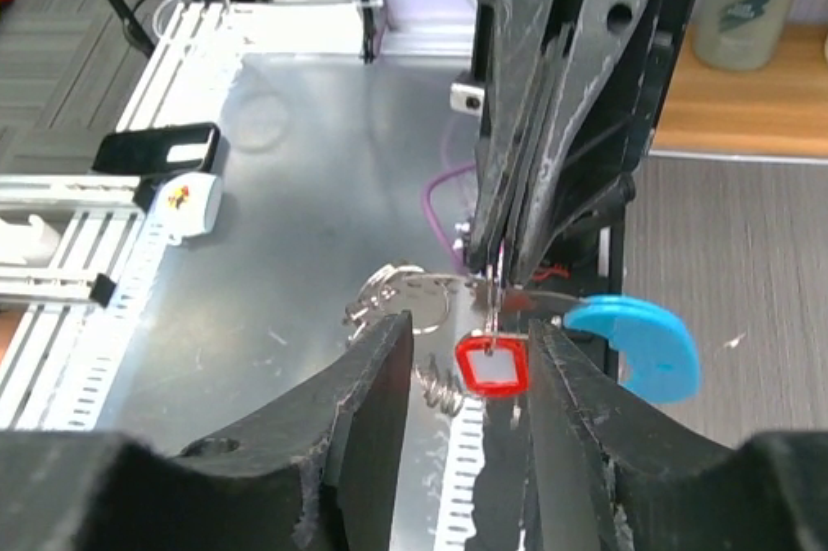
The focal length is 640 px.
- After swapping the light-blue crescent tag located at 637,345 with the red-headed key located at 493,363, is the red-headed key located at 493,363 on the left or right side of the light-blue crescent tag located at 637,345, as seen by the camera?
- Right.
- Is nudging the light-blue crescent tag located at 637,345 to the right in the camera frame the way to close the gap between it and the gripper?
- No.
